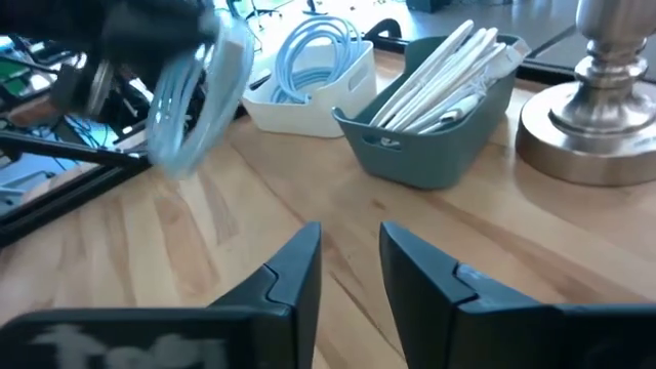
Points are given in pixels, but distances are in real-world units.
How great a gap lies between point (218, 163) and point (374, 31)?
0.42 metres

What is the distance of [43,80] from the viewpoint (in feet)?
4.93

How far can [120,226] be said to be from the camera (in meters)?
0.46

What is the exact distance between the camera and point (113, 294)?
36.0cm

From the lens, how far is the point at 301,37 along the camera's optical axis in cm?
52.1

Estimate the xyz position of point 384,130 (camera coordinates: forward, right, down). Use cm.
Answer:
(30.6, 5.3, -4.8)

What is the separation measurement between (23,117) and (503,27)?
9.874ft

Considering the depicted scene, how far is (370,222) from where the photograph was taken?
0.33 meters

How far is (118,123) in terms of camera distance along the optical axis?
0.892 ft

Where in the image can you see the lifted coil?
(190, 108)

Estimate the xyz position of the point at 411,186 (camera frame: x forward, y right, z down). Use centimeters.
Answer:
(35.2, 8.9, 0.3)

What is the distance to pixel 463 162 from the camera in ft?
1.06

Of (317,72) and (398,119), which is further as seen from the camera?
(317,72)

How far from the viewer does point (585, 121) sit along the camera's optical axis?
0.29 m

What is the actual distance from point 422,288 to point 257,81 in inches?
20.24

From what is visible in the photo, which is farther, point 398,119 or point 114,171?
point 114,171

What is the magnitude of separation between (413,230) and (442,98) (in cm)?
12.0

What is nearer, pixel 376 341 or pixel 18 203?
pixel 376 341
